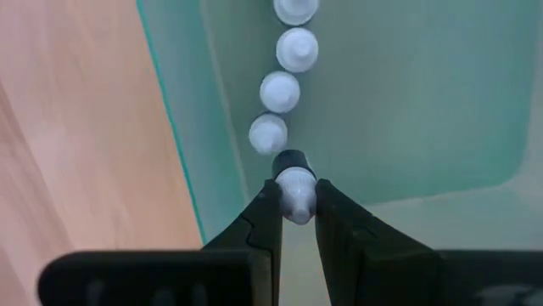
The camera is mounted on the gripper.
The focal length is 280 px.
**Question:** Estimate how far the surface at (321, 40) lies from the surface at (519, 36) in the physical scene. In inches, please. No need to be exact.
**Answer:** roughly 4 inches

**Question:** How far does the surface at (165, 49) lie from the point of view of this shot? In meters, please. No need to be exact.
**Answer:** It's roughly 0.15 meters from the lens.

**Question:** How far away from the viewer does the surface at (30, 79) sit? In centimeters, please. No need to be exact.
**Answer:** Approximately 15 centimeters.

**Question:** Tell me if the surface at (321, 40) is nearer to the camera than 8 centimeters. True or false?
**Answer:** False.

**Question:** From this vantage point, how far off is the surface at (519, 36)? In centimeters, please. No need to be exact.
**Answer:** It's about 14 centimeters away.

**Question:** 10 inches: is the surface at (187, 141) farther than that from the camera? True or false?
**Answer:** False.

